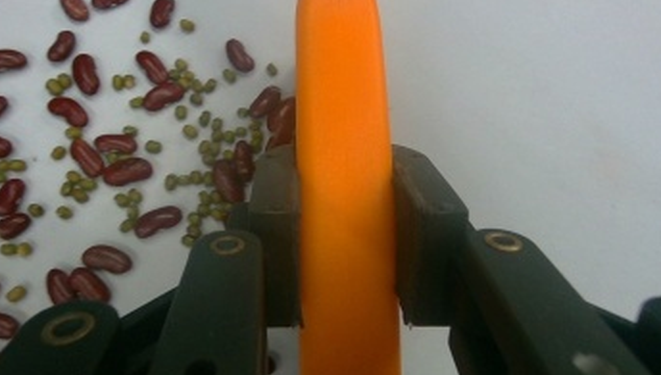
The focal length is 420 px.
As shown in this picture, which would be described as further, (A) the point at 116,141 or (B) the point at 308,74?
(A) the point at 116,141

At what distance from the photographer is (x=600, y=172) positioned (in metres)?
0.196

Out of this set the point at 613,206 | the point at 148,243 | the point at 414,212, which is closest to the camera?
the point at 414,212

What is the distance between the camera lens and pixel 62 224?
13.9cm

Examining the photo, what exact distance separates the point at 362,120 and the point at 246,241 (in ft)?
0.114

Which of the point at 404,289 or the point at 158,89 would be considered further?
the point at 158,89

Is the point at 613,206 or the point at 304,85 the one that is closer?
the point at 304,85

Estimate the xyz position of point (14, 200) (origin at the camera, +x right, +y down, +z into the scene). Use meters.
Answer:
(-0.108, 0.005, 0.136)

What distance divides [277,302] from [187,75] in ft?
0.377

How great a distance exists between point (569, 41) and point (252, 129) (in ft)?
0.540

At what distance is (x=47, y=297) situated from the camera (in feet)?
0.434

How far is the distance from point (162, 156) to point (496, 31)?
0.535ft

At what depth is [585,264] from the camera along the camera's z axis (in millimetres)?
182

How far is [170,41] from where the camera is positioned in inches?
6.44

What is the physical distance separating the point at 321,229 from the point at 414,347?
92mm

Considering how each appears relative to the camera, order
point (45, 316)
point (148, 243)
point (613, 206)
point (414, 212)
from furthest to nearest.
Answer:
1. point (613, 206)
2. point (148, 243)
3. point (414, 212)
4. point (45, 316)

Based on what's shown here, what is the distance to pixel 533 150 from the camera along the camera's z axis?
0.624 feet

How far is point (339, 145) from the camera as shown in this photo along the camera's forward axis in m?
0.087

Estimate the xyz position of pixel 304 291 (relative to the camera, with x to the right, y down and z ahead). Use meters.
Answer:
(-0.005, 0.022, 0.087)

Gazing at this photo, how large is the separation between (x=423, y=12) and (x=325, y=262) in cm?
15.2

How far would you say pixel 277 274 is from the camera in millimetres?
77

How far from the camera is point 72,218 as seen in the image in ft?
0.459

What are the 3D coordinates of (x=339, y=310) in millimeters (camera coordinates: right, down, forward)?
(2, 25, 86)
